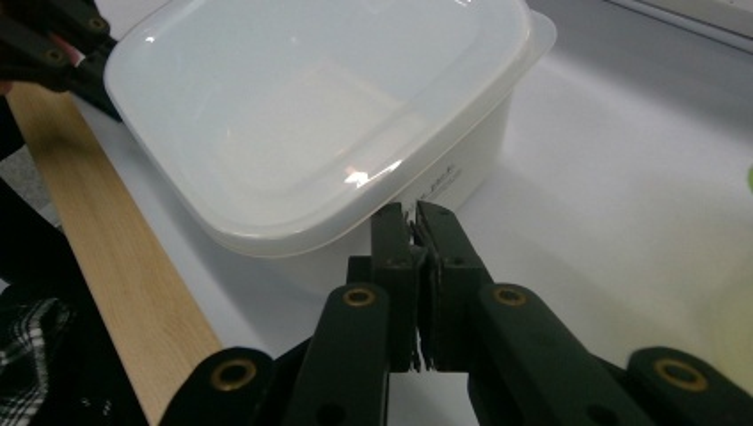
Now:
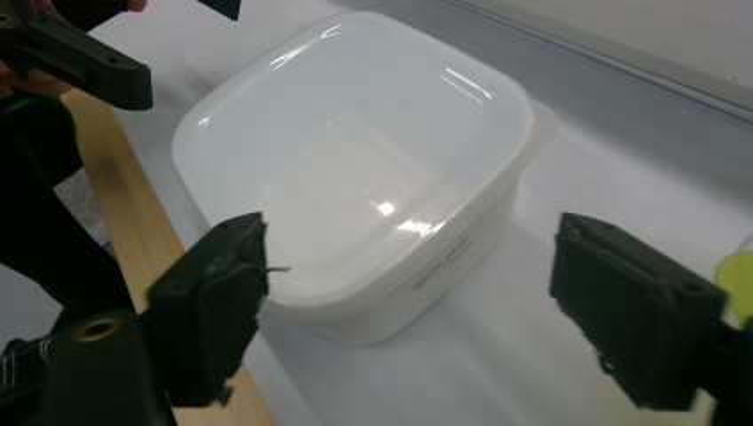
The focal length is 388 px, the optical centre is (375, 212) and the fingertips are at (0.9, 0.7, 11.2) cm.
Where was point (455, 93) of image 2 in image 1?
[436, 2]
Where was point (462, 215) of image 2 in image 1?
[438, 139]
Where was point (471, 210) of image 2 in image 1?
[450, 133]
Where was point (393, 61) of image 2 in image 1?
out of view
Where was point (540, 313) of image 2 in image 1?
[534, 258]
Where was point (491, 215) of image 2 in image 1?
[474, 147]
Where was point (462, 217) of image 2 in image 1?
[439, 141]
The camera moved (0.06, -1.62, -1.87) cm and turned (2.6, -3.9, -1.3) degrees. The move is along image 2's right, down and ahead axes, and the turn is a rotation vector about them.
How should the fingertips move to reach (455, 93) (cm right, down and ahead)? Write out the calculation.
Same point in image 1: (436, 2)
Lens distortion: small
Without the rotation = (436, 2) rotated by (-2.6, 3.9, 1.3) degrees = (466, 23)
Disparity in y = 23 - 93 = -70 px
Pixels from centre = 23 - 212 = -189 px
Depth = (focal length × move down - pixels from centre × move ahead) / disparity = (388 × (-1.62) - (-189) × (-1.87)) / (-70) = (-628.56 - 353.43) / (-70) = -981.99 / (-70) = 14.0 cm
Right of the camera = (x - centre x) × depth / focal length = (455 - 375) × 14.0 / 388 = 2.9 cm
Down from the camera = (y - centre y) × depth / focal length = (93 - 212) × 14.0 / 388 = -4.3 cm
From the fingertips = (right, down, depth) - fingertips = (2.9, -4.3, 14.0) - (0.9, 0.7, 11.2) = (2.0, -5.0, 2.8) cm
Between the fingers? no
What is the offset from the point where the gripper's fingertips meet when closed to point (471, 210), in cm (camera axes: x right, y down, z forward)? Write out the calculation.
Same point in image 1: (450, 133)
Lens distortion: small
Without the rotation = (450, 133) rotated by (-2.6, 3.9, 1.3) degrees = (479, 152)
Disparity in y = 152 - 210 = -58 px
Pixels from centre = 152 - 212 = -60 px
Depth = (focal length × move down - pixels from centre × move ahead) / disparity = (388 × (-1.62) - (-60) × (-1.87)) / (-58) = (-628.56 - 112.2) / (-58) = -740.76 / (-58) = 12.8 cm
Right of the camera = (x - centre x) × depth / focal length = (471 - 375) × 12.8 / 388 = 3.2 cm
Down from the camera = (y - centre y) × depth / focal length = (210 - 212) × 12.8 / 388 = -0.1 cm
From the fingertips = (right, down, depth) - fingertips = (3.2, -0.1, 12.8) - (0.9, 0.7, 11.2) = (2.3, -0.8, 1.6) cm
Between the fingers? no
